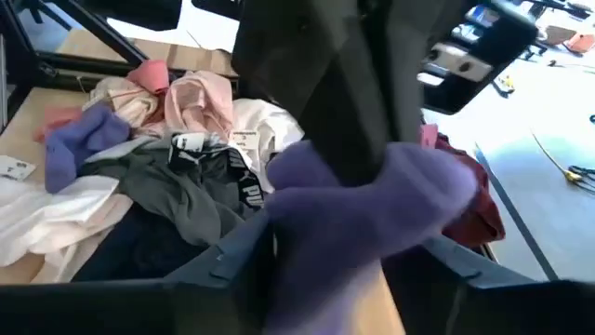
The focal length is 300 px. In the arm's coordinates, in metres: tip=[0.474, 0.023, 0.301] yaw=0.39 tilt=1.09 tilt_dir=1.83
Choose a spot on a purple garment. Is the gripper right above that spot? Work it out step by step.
Purple garment: at (344, 226)
Spot straight below the gripper: (332, 218)
Offset right in the image ≈ -0.007 m (as if seen from straight overhead; perspective puts the point's pixel right of the landing spot)
Offset up in the image ≈ -0.020 m
Image right, in the arm's axes = (cos(yaw), sin(yaw)) = (cos(0.39), sin(0.39)) = (0.925, 0.380)
Image up, in the arm's axes = (-sin(yaw), cos(yaw)) = (-0.380, 0.925)
Move = offset right * image right + offset up * image up = -0.007 * (0.925, 0.380) + (-0.020) * (-0.380, 0.925) = (0.001, -0.021) m
New position = tip + move = (0.474, 0.023) + (0.001, -0.021) = (0.475, 0.002) m
Length of the move = sqrt(0.001^2 + (-0.021)^2) = 0.021 m
Lined up (within 0.02 m)? 0.021 >= 0.02, so no
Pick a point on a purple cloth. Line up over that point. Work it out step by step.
Purple cloth: at (91, 134)
Spot straight below the gripper: (332, 218)
Offset right in the image ≈ -0.252 m
Offset up in the image ≈ 0.246 m
Image right, in the arm's axes = (cos(yaw), sin(yaw)) = (cos(0.39), sin(0.39)) = (0.925, 0.380)
Image up, in the arm's axes = (-sin(yaw), cos(yaw)) = (-0.380, 0.925)
Move = offset right * image right + offset up * image up = -0.252 * (0.925, 0.380) + 0.246 * (-0.380, 0.925) = (-0.327, 0.132) m
New position = tip + move = (0.474, 0.023) + (-0.327, 0.132) = (0.147, 0.155) m
Length of the move = sqrt((-0.327)^2 + 0.132^2) = 0.353 m
Lined up before the move (within 0.02 m)? 0.353 >= 0.02, so no
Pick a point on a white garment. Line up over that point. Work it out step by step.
White garment: at (258, 116)
Spot straight below the gripper: (332, 218)
Offset right in the image ≈ -0.029 m
Offset up in the image ≈ 0.360 m
Image right, in the arm's axes = (cos(yaw), sin(yaw)) = (cos(0.39), sin(0.39)) = (0.925, 0.380)
Image up, in the arm's axes = (-sin(yaw), cos(yaw)) = (-0.380, 0.925)
Move = offset right * image right + offset up * image up = -0.029 * (0.925, 0.380) + 0.360 * (-0.380, 0.925) = (-0.164, 0.322) m
New position = tip + move = (0.474, 0.023) + (-0.164, 0.322) = (0.310, 0.345) m
Length of the move = sqrt((-0.164)^2 + 0.322^2) = 0.361 m
Lined up before the move (within 0.02 m)? 0.361 >= 0.02, so no
